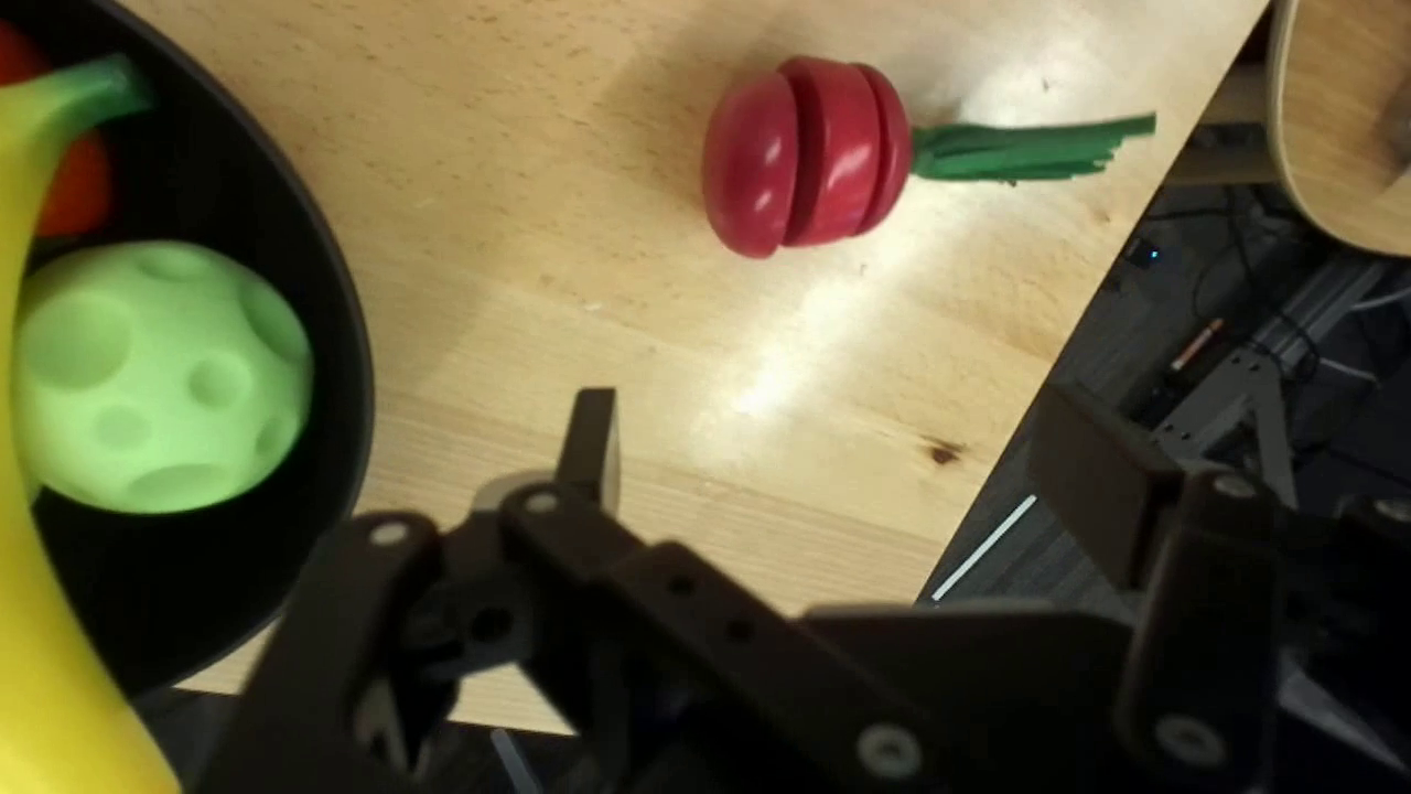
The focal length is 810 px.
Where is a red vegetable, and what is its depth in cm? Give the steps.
Location: (806, 167)
Edges: (704, 175), (908, 126)
Size in pixels = √((908 - 704)² + (175 - 126)²) = 210 px
Physical size ≈ 5.6 cm
Distance from the camera = focal length · physical size / size in pixels = 810 · 5.6 / 210 = 21.6 cm
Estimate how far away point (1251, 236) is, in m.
1.445
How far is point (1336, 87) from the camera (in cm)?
43.2
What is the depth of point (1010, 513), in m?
1.576
